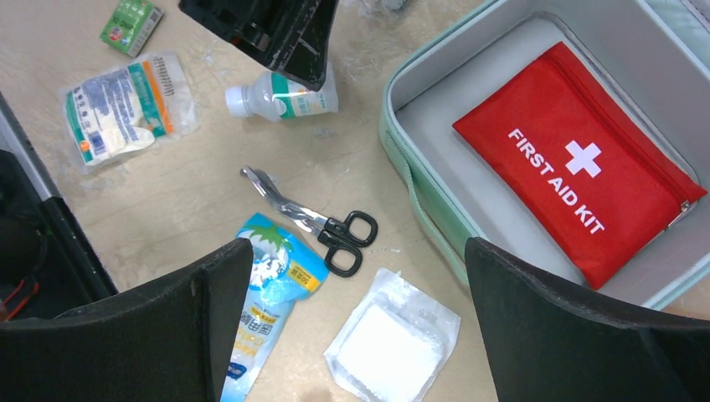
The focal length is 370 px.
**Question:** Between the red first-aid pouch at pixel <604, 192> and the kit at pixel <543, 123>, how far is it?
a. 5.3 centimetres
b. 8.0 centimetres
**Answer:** b

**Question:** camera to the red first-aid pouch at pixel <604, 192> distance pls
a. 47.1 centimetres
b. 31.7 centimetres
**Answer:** b

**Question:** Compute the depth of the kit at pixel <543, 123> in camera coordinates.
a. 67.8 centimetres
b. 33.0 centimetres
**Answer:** b

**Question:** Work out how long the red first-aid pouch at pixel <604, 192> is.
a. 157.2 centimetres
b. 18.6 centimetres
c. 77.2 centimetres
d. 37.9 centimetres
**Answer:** b

